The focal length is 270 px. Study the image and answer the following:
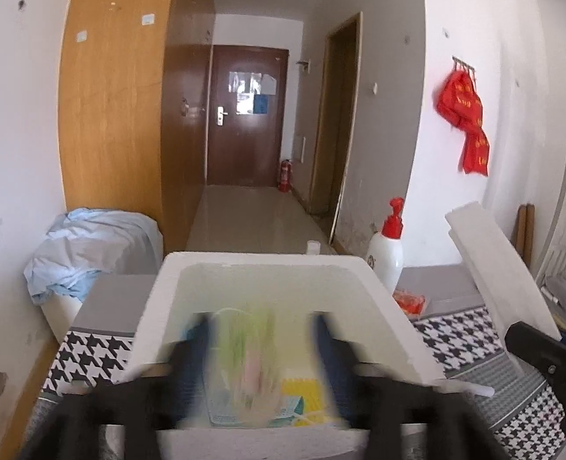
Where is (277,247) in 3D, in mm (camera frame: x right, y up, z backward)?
(-47, -144, -2243)

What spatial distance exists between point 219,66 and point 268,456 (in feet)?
12.684

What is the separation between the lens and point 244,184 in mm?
3833

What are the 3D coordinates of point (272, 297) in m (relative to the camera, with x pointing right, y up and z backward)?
(-0.009, -0.058, -0.229)

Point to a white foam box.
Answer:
(399, 325)

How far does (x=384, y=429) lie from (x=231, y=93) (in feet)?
12.476

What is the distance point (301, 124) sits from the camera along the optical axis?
326.6 cm

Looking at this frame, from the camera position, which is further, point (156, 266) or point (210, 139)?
point (210, 139)

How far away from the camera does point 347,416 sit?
0.062m

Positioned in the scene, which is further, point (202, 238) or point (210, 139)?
point (210, 139)

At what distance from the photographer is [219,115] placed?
336.4 cm

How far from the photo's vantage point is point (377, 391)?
2.44 inches

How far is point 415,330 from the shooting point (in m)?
0.158

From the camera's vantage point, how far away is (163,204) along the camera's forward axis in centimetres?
125.0

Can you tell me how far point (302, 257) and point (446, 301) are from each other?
40.4 centimetres

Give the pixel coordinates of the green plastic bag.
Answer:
(251, 359)

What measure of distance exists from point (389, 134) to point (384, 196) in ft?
1.280

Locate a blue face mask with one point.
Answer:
(290, 408)

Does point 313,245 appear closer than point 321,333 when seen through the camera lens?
No

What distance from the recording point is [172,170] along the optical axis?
144.4 cm
